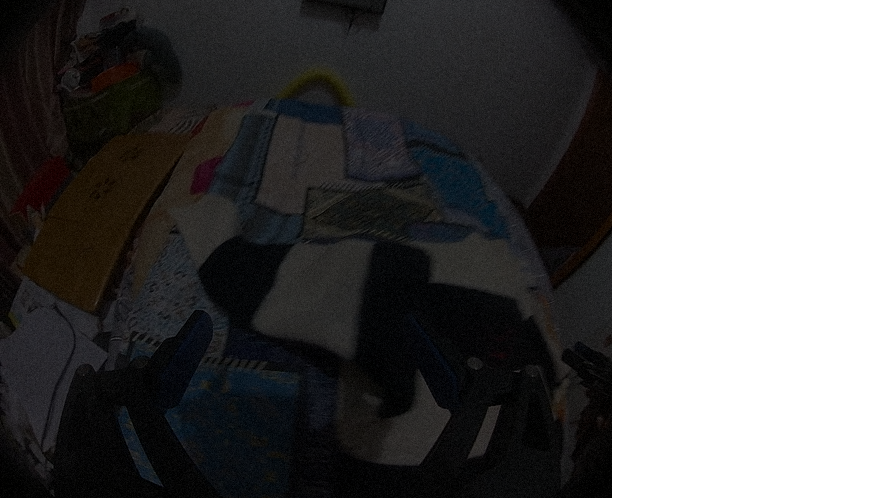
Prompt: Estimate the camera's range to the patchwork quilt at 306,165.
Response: around 47.4 cm

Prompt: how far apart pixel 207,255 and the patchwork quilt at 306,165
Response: around 30.3 cm

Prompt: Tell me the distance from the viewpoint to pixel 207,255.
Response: around 26.2 cm

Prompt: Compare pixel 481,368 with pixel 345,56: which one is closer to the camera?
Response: pixel 481,368

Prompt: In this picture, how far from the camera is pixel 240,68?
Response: around 102.0 cm

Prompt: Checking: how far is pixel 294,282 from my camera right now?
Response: around 23.4 cm

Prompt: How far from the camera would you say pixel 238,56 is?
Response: around 95.4 cm

